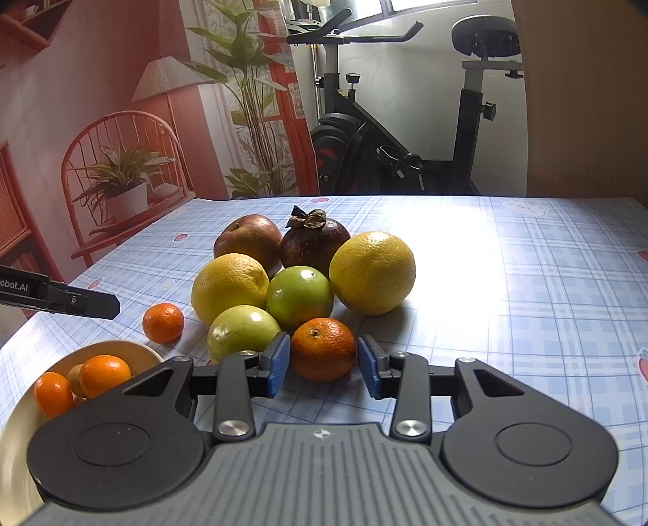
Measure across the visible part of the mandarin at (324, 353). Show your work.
Actual size ≈ 3.2 cm
Endpoints: (324, 317), (324, 381)
Size in pixels = 381 - 317 = 64 px
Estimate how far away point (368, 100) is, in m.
1.237
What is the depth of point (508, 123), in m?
0.843
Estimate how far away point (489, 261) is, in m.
0.231
